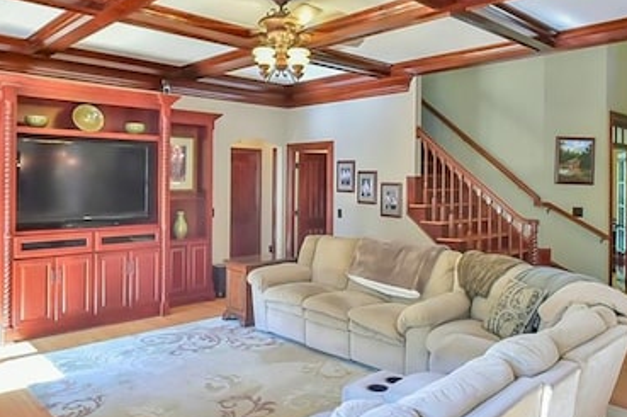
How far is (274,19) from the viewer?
3.54 metres

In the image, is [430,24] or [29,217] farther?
[29,217]

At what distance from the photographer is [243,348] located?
4.81 m

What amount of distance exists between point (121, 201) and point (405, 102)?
3447 millimetres

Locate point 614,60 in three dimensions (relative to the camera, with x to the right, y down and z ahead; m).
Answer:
(3.85, -1.90, 6.61)

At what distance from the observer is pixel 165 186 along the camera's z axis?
6007mm

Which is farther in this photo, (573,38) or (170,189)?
(170,189)

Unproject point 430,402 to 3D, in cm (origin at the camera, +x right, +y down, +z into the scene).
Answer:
(35, 57, 160)

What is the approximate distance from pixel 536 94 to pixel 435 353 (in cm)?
475

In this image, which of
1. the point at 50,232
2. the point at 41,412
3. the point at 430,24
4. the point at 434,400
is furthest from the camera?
the point at 50,232

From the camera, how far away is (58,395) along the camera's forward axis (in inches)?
150

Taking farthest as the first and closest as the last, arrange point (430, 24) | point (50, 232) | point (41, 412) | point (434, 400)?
point (50, 232) → point (430, 24) → point (41, 412) → point (434, 400)

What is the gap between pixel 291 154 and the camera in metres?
7.77

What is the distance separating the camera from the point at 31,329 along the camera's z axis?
203 inches

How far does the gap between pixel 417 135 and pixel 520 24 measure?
221cm

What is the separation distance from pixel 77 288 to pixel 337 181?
3434 millimetres

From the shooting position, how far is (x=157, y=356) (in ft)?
15.0

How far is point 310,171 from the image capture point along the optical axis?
788 centimetres

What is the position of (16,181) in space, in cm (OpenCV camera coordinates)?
(-280, -27, 504)

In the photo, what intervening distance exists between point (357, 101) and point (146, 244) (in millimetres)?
3142

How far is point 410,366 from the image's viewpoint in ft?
13.0

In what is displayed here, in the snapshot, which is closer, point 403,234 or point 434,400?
point 434,400

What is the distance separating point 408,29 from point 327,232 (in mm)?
3682
